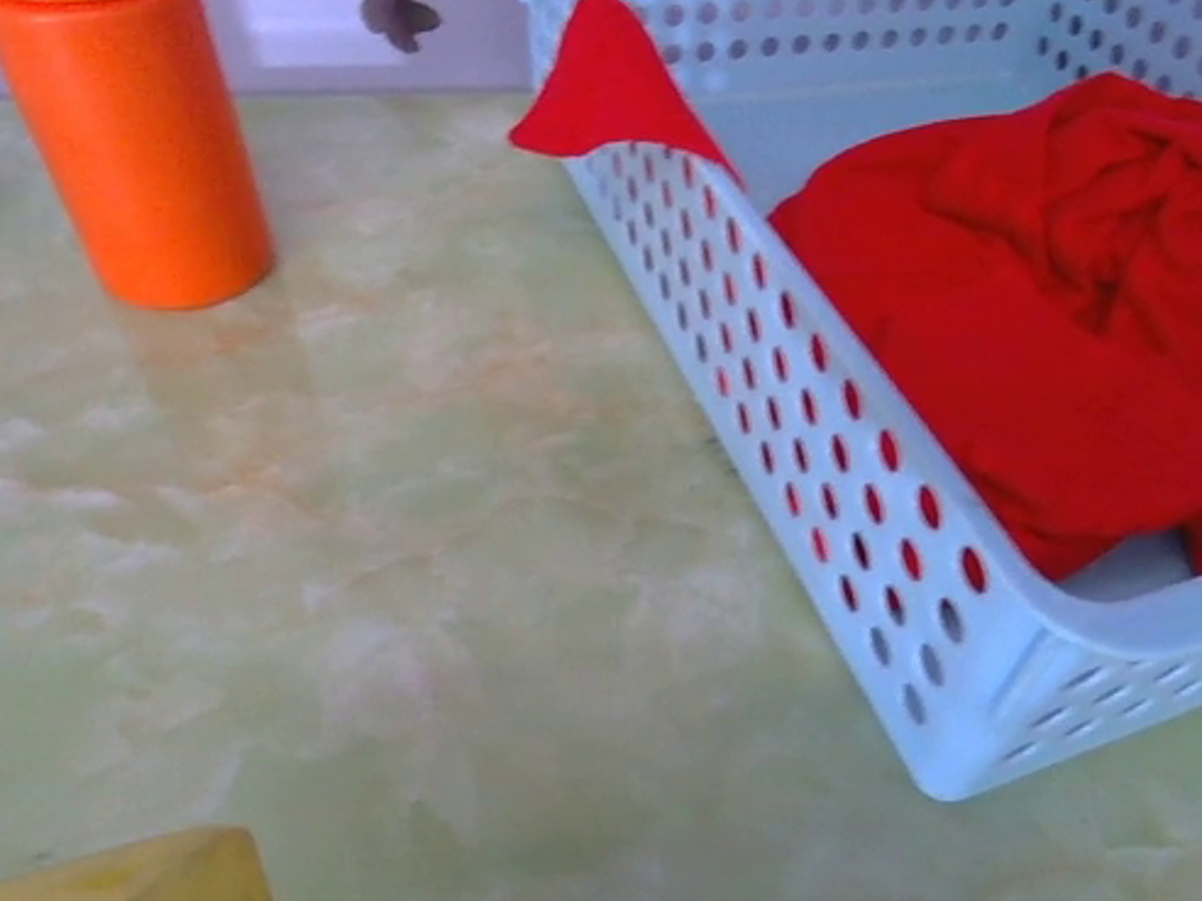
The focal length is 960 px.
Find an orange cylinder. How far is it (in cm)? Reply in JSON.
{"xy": [86, 1], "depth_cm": 22.3}
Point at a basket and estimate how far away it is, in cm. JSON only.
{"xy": [814, 32], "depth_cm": 40.3}
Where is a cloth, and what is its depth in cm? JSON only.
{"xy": [1156, 321], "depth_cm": 28.6}
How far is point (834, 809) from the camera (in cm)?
20.2
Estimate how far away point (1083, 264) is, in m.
0.299
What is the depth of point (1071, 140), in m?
0.306
